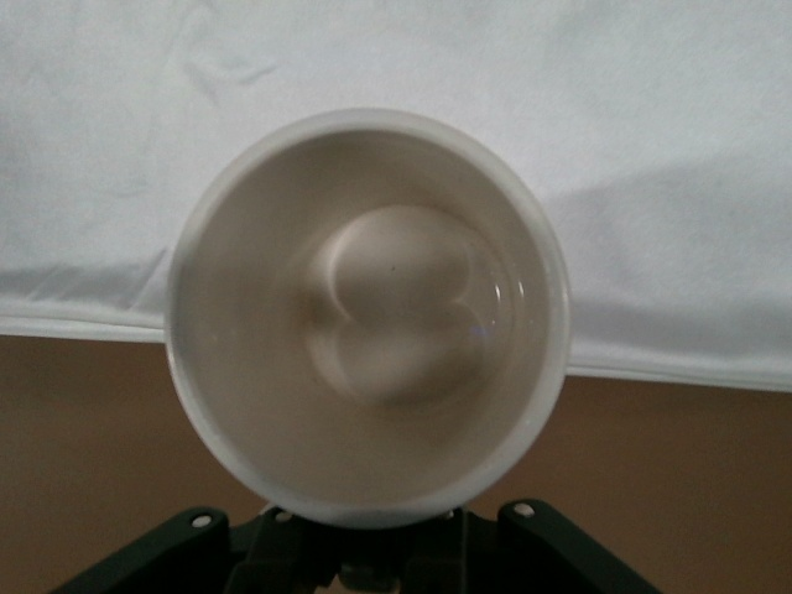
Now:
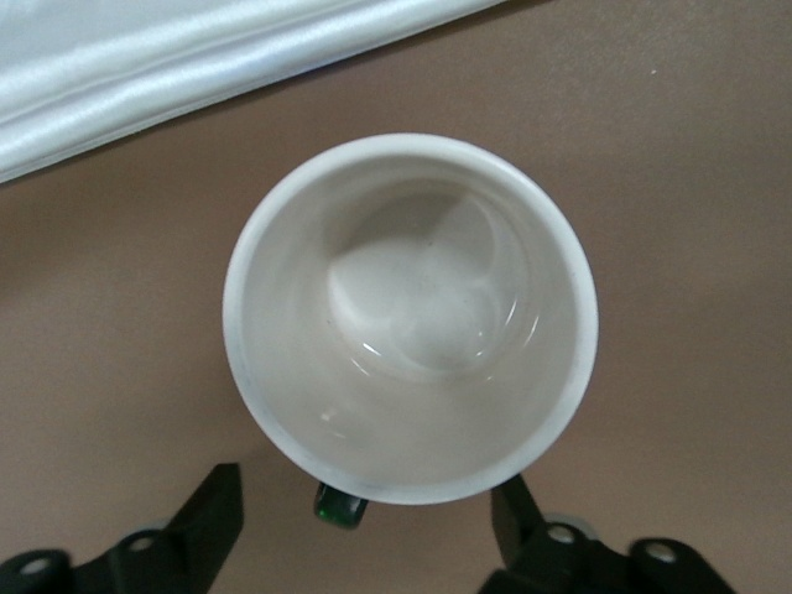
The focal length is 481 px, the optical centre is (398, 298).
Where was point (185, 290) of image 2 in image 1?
[155, 435]
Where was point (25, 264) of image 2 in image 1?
[67, 386]
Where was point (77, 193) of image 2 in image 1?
[105, 361]
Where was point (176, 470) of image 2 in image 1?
[128, 528]
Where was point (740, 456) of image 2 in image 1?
out of view
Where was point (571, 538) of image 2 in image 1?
on the gripper
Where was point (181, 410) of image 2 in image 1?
[138, 497]
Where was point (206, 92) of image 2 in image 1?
hidden
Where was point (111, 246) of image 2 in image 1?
[118, 396]
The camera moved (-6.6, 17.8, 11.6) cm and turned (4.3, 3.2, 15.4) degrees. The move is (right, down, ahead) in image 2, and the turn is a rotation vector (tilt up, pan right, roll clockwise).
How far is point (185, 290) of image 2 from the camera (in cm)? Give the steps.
In image 1: (155, 435)
Lens distortion: small
Without the rotation = (155, 435) rotated by (-4.3, -3.2, -15.4) degrees = (166, 547)
Parallax in y = 547 - 290 = 257 px
Pixels from centre = 547 - 298 = 249 px
Depth = (focal length * move down - pixels from centre * move ahead) / parallax = (481 * 17.8 - 249 * 11.6) / 257 = (8561.8 - 2888.4) / 257 = 5673.4 / 257 = 22.1 cm
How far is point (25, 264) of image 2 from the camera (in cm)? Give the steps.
In image 1: (67, 386)
Lens distortion: small
Without the rotation = (67, 386) rotated by (-4.3, -3.2, -15.4) degrees = (61, 523)
Parallax in y = 523 - 264 = 259 px
Pixels from centre = 523 - 298 = 225 px
Depth = (focal length * move down - pixels from centre * move ahead) / parallax = (481 * 17.8 - 225 * 11.6) / 259 = (8561.8 - 2610) / 259 = 5951.8 / 259 = 23.0 cm
